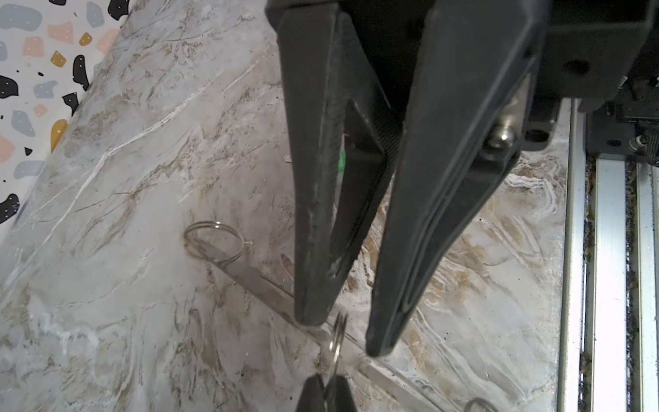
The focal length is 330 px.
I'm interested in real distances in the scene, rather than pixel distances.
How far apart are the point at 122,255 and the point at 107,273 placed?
2.6 centimetres

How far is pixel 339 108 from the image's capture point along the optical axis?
0.09 m

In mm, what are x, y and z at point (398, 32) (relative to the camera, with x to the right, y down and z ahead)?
(19, -45, 90)

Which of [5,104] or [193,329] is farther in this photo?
[5,104]

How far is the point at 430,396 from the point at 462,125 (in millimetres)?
266

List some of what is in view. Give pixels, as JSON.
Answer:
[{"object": "small silvery metal split ring", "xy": [337, 340]}]

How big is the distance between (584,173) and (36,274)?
25.80 inches

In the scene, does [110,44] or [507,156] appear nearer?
[507,156]

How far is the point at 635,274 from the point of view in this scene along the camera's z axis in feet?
0.88

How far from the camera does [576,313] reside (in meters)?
0.27

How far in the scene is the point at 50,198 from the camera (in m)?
0.49

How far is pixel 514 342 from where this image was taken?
0.887 feet

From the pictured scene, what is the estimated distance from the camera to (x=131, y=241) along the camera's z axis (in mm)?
415

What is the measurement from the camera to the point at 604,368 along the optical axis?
250 millimetres

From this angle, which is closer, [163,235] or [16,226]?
[163,235]

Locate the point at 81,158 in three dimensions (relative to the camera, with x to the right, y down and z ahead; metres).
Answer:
(-0.377, -0.067, 0.499)

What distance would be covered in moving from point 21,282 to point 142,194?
19.8 centimetres

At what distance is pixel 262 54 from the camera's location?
47.6 cm
